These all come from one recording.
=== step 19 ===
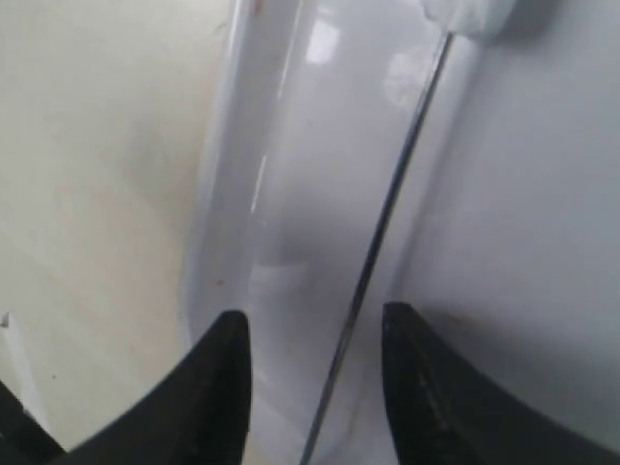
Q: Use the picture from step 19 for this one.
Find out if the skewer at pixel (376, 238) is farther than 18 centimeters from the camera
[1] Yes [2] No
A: 2
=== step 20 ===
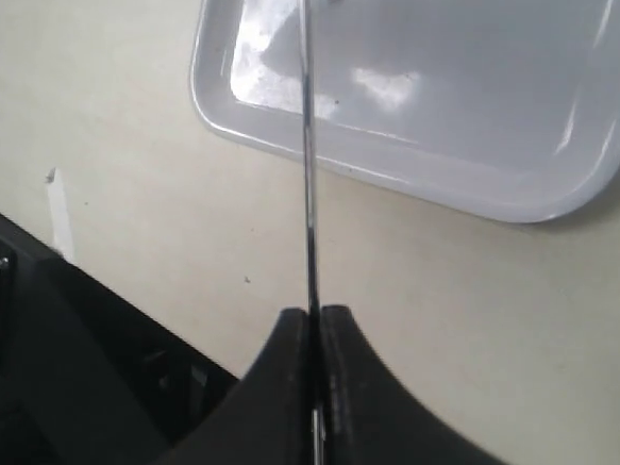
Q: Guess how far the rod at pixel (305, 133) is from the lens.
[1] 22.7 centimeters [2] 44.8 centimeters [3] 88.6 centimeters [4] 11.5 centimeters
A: 1
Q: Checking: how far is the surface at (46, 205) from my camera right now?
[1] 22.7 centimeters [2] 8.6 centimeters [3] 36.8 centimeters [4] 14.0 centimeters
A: 3
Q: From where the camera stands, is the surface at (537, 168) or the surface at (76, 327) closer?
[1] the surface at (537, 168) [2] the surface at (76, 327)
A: 1
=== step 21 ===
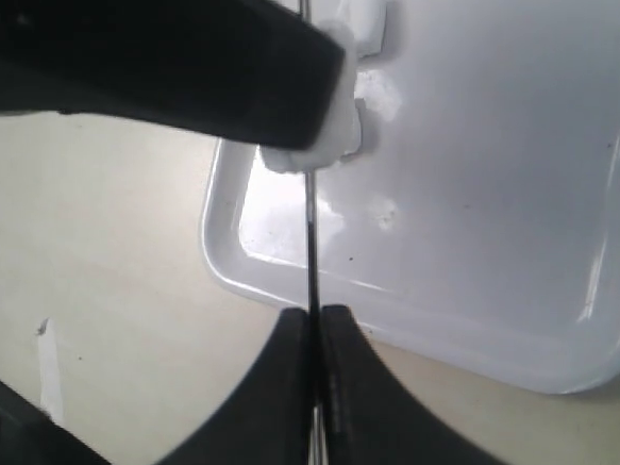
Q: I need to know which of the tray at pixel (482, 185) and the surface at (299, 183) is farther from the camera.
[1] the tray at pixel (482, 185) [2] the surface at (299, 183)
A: 2
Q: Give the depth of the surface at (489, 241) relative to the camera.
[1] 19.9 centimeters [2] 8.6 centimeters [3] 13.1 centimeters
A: 1
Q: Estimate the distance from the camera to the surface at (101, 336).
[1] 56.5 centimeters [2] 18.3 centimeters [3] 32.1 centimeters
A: 3
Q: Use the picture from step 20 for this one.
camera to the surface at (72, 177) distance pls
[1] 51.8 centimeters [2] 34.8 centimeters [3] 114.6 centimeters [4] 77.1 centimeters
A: 2
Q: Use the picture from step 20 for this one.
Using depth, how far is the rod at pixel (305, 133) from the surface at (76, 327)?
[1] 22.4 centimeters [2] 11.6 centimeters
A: 1
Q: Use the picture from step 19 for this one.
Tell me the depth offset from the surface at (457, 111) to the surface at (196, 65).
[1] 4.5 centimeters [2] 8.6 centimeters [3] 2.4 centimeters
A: 1
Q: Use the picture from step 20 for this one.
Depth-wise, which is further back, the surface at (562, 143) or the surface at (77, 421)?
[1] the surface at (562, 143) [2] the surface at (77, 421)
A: 2
